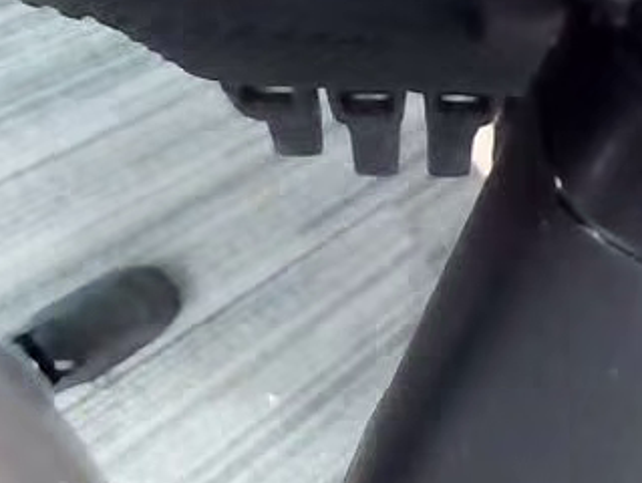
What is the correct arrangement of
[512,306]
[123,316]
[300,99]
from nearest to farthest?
[512,306], [300,99], [123,316]

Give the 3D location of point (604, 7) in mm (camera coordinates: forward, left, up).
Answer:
(48, -24, 20)

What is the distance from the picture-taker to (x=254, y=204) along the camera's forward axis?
24.55 inches

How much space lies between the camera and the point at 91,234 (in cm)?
59.0

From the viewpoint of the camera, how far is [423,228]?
0.663 meters

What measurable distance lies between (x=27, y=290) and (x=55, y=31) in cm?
23.1

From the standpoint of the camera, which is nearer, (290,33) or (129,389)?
(290,33)

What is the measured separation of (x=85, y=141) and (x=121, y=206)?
6.3 cm

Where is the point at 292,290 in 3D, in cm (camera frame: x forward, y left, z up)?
(61.8, 2.6, -4.9)

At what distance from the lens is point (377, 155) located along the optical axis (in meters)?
0.157

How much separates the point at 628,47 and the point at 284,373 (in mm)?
579

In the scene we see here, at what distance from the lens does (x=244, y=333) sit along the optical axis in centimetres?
60.2

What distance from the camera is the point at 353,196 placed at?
649 millimetres

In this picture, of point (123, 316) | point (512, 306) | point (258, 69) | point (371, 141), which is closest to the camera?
point (512, 306)

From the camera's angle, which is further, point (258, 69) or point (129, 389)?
point (129, 389)

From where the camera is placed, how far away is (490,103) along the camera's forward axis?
0.104 meters

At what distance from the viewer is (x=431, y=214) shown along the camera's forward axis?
26.27 inches

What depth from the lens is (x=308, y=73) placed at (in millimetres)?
81

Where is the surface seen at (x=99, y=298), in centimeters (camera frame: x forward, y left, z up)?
(56.4, 17.9, -4.9)

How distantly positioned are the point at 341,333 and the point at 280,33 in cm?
57.0

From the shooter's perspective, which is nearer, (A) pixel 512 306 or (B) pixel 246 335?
(A) pixel 512 306

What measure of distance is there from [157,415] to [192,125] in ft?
0.879

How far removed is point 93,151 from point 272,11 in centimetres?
57.9
